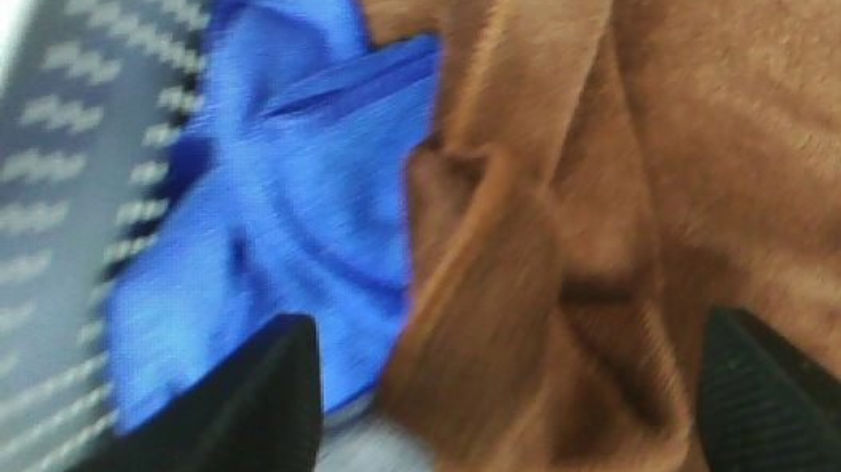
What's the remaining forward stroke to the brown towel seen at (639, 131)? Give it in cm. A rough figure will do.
Around 11 cm forward.

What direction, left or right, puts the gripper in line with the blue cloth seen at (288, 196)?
I'm going with left.

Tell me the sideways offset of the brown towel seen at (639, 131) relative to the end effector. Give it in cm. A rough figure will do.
Best guess: 4 cm right.

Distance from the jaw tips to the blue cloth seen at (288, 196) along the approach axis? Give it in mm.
Approx. 82 mm.

